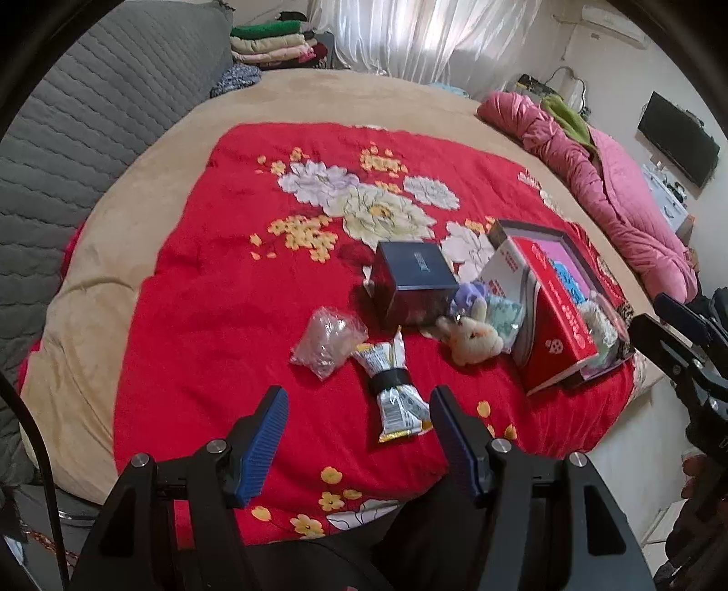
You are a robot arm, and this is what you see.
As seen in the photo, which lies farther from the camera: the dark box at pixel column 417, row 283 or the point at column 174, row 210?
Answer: The point at column 174, row 210
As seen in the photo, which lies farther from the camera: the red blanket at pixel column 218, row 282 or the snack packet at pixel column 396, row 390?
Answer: The red blanket
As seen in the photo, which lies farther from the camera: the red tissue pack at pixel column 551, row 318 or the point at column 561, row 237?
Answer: The point at column 561, row 237
